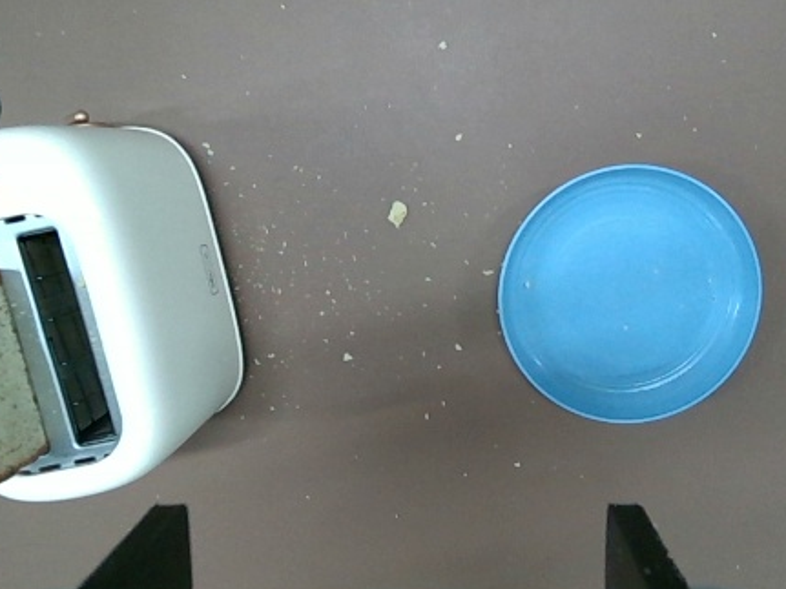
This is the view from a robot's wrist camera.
- To bring the toaster at pixel [88, 216] to the blue plate at pixel [631, 285], should the robot move it toward the left or the right side of the image?
- right
- Can you tell me whether the gripper should move up or down in the image to get away from the toaster at pixel [88, 216]?
- down
